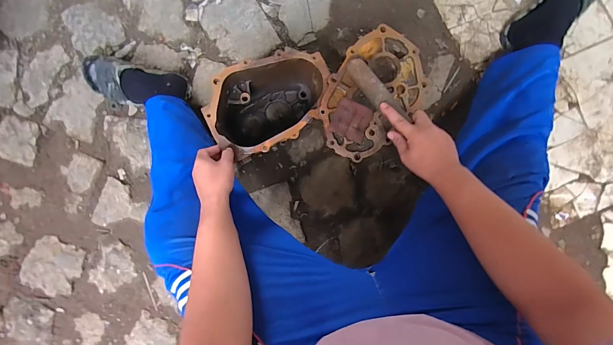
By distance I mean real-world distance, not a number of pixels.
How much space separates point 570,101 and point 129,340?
54.84 inches

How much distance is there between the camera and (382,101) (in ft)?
1.977

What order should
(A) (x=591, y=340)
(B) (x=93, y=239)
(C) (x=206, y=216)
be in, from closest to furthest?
(A) (x=591, y=340)
(C) (x=206, y=216)
(B) (x=93, y=239)

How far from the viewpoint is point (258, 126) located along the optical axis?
3.005 ft

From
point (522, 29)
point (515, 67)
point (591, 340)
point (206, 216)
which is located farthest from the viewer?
point (522, 29)

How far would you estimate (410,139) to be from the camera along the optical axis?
1.869ft

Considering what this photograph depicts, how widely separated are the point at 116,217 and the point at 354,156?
73.0 centimetres

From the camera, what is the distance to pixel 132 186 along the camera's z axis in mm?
939

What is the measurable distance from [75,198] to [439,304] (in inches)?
40.11

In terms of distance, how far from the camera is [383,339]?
388 millimetres

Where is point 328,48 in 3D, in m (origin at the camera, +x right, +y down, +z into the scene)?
(0.066, -0.361, 0.922)

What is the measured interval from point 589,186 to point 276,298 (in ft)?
2.895

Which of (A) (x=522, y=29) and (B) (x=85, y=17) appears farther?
(B) (x=85, y=17)

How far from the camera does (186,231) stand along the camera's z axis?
0.566 meters

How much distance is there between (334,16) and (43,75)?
0.907 m

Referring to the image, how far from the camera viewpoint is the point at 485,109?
699 mm

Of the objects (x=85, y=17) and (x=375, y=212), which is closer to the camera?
(x=375, y=212)

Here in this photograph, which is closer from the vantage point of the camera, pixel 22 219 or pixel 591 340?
pixel 591 340

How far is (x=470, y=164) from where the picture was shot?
625mm

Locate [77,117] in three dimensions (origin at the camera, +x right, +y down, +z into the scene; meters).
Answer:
(-0.699, -0.169, 0.965)

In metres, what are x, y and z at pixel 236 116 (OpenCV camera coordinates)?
(-0.191, -0.152, 0.861)

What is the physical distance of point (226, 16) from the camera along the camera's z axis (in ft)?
3.137

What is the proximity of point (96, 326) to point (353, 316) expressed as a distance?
839 mm
